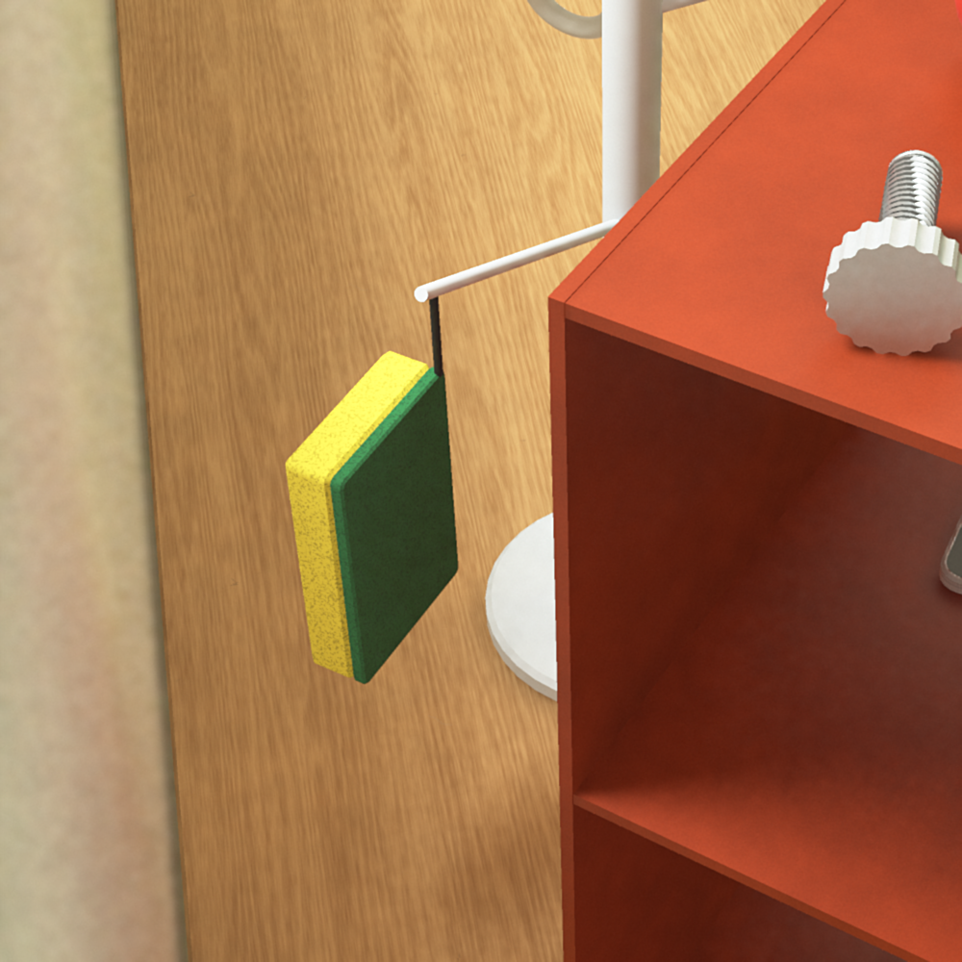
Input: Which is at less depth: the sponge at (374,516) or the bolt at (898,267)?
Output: The bolt.
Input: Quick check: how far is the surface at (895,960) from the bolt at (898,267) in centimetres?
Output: 48.8 centimeters.
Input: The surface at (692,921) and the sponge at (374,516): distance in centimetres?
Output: 25.1 centimeters.
